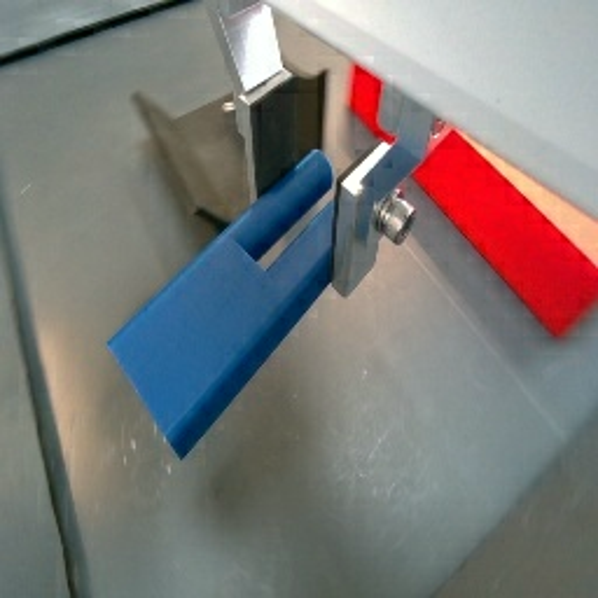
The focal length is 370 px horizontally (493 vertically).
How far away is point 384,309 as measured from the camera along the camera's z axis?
24.5 cm

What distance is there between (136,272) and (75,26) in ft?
0.908

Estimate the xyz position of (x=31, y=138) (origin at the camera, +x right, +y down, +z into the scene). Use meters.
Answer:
(-0.233, -0.108, 0.323)

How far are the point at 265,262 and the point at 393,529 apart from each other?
5.90 inches

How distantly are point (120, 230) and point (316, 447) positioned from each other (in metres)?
0.191

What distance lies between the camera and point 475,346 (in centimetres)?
23.3

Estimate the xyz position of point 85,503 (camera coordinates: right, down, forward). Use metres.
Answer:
(-0.109, 0.081, 0.191)

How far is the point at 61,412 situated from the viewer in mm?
213

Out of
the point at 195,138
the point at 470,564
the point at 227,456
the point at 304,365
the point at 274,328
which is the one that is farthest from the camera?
the point at 195,138

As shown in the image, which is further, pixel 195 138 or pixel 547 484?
pixel 195 138

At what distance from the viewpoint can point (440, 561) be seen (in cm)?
17.9

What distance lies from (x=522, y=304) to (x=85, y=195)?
33.4cm

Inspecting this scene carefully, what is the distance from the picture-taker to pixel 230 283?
0.134 meters

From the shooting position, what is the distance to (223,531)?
0.609ft

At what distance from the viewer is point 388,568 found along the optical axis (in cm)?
17.8

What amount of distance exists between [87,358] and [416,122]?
0.216 m

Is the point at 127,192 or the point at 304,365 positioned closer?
the point at 304,365

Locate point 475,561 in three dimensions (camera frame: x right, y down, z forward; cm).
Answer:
(8.7, 9.3, 17.0)

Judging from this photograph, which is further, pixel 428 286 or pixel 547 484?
pixel 428 286

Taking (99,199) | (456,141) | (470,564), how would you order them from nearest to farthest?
(470,564) → (456,141) → (99,199)

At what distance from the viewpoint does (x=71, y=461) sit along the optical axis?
201 mm

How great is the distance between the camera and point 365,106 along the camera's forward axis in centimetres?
32.2

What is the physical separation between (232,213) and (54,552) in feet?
0.607
